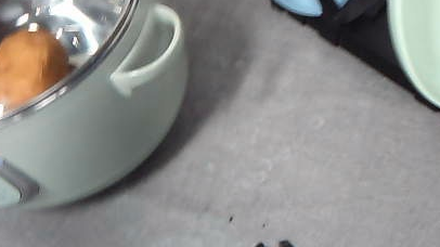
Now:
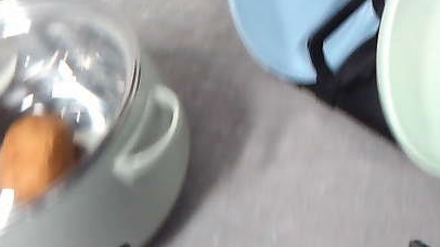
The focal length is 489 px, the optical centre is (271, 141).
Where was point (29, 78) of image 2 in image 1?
out of view
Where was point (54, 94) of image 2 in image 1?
[51, 12]
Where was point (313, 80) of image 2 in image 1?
[318, 13]
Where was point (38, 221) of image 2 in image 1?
[32, 126]
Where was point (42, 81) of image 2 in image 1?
[39, 0]
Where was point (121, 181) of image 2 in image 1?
[118, 92]
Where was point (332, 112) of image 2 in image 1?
[334, 51]
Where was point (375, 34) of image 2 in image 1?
out of view
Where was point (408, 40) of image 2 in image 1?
out of view
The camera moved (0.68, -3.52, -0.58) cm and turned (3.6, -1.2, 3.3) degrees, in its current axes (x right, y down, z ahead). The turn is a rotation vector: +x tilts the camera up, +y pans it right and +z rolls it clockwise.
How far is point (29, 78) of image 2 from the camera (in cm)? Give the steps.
In image 1: out of view, so can't triangulate
Estimated depth ≈ 50.0 cm
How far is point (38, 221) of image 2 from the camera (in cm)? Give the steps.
In image 1: (32, 126)
Lens distortion: small
Without the rotation = (32, 126) rotated by (-3.6, 1.2, -3.3) degrees = (45, 170)
Disparity in y = 170 − 221 = -51 px
Pixels from centre = 170 − 141 = 29 px
Depth = (focal length × move down − pixels from centre × move ahead) ÷ disparity = (489 × (-3.52) − 29 × (-0.58)) ÷ (-51) = (-1721.28 − (-16.82)) ÷ (-51) = -1704.46 ÷ (-51) = 33.4 cm
